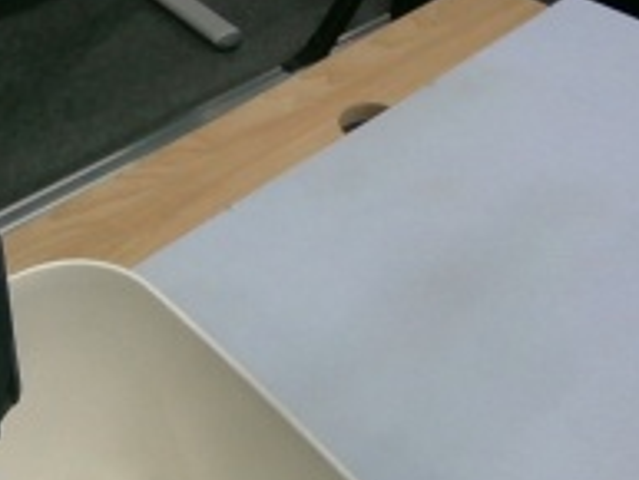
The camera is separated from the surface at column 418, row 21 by sixty-six centimetres.
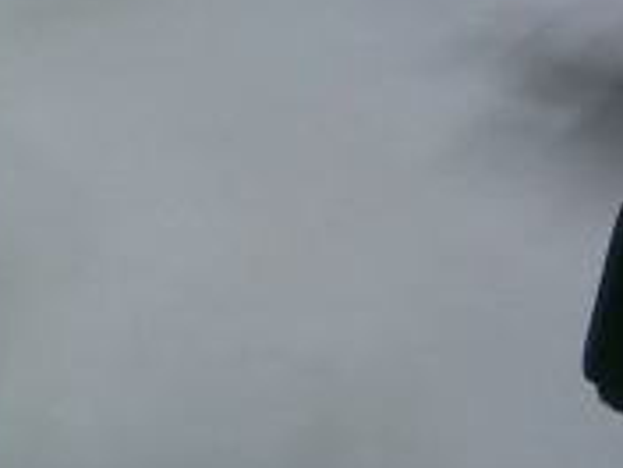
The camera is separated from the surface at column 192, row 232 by twenty-eight centimetres.
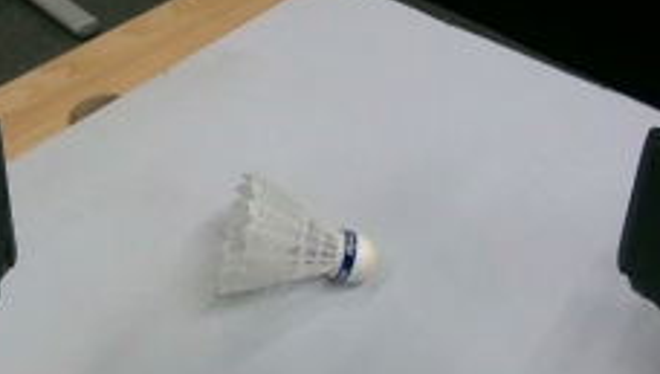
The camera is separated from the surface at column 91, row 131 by forty centimetres.
